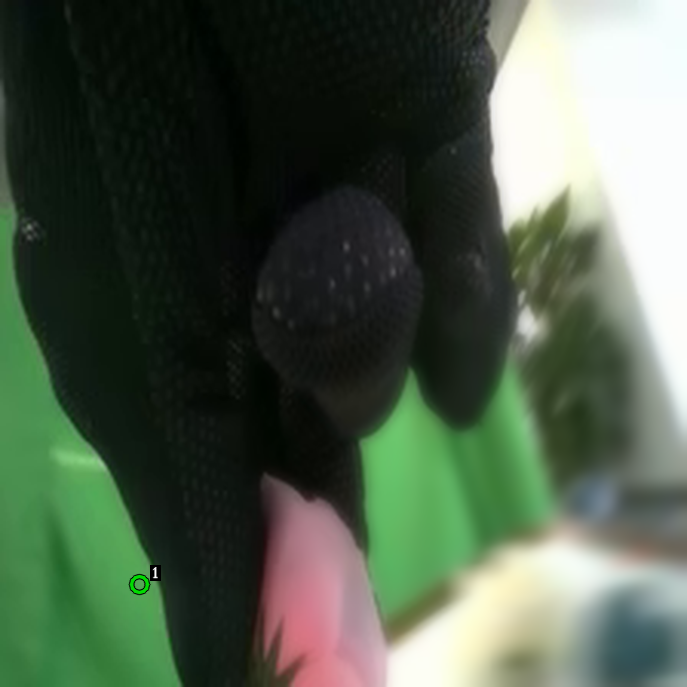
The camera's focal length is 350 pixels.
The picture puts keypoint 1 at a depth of 1102 millimeters.
